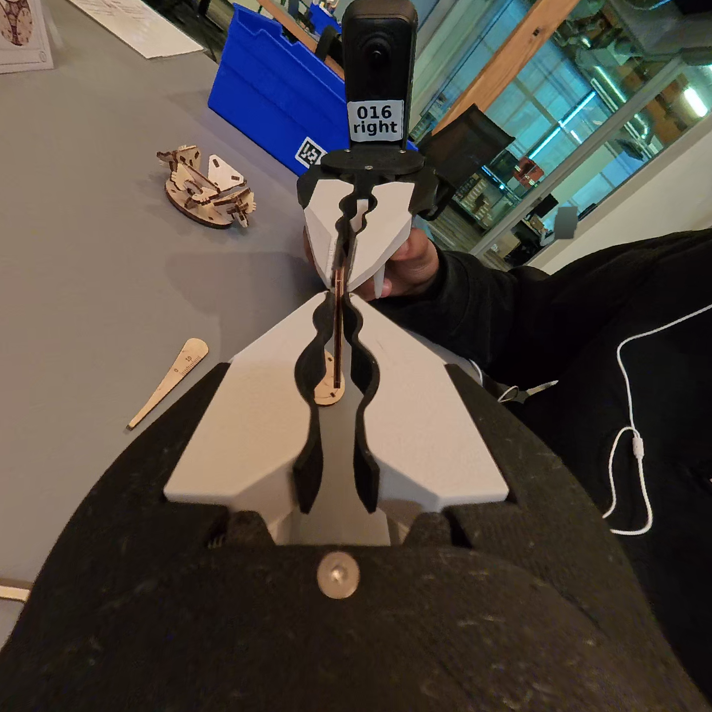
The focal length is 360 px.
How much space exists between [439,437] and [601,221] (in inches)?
132.94

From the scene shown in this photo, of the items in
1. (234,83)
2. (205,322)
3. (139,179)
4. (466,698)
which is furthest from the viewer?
(234,83)

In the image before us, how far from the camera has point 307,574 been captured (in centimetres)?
5.2

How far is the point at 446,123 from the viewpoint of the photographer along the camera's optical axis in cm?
244.3

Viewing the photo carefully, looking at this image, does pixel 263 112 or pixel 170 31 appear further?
pixel 170 31

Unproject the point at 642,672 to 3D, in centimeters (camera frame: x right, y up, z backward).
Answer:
(3.6, -3.9, -4.9)

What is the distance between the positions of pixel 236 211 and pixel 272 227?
0.06 m

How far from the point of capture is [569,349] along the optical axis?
1.284 ft

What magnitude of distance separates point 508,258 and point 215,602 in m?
5.19

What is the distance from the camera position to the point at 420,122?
4.77 m

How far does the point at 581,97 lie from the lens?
4.83m

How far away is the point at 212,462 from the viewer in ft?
0.23

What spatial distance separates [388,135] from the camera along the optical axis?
253mm

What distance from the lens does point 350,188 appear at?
0.22m

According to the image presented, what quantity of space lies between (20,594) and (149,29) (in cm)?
62.3

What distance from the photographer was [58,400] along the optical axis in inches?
5.20

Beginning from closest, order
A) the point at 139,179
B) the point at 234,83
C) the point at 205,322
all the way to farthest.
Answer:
the point at 205,322, the point at 139,179, the point at 234,83

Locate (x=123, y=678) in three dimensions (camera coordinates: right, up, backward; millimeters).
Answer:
(-27, -37, -43)

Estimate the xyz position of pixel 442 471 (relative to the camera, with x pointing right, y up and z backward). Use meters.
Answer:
(0.016, -0.022, -0.071)

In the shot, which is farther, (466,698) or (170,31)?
(170,31)

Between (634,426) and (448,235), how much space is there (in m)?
4.33

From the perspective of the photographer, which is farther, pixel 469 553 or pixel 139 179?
pixel 139 179

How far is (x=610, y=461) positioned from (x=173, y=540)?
313mm
